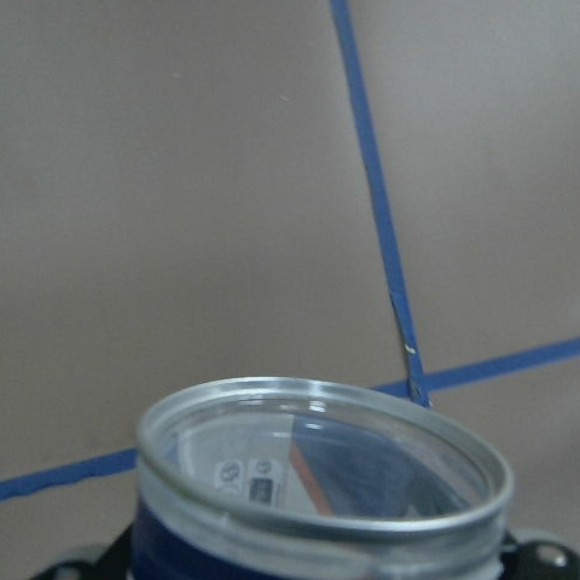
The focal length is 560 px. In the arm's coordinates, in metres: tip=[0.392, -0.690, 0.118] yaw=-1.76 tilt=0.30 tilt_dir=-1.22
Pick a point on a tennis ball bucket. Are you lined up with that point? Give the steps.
Tennis ball bucket: at (274, 477)
Spot straight below the gripper: (301, 494)
Gap right in the picture ≈ -0.004 m
Gap up in the picture ≈ 0.001 m
Picture right, in the arm's axes = (cos(yaw), sin(yaw)) = (cos(-1.76), sin(-1.76)) = (-0.188, -0.982)
Picture up, in the arm's axes = (-sin(yaw), cos(yaw)) = (0.982, -0.188)
Move = gap right × picture right + gap up × picture up = -0.004 × (-0.188, -0.982) + 0.001 × (0.982, -0.188) = (0.002, 0.004) m
New position = tip + move = (0.392, -0.690) + (0.002, 0.004) = (0.394, -0.686) m
Distance to move = √(0.002² + 0.004²) = 0.004 m
Lined up (within 0.02 m)? 0.004 < 0.02, so yes
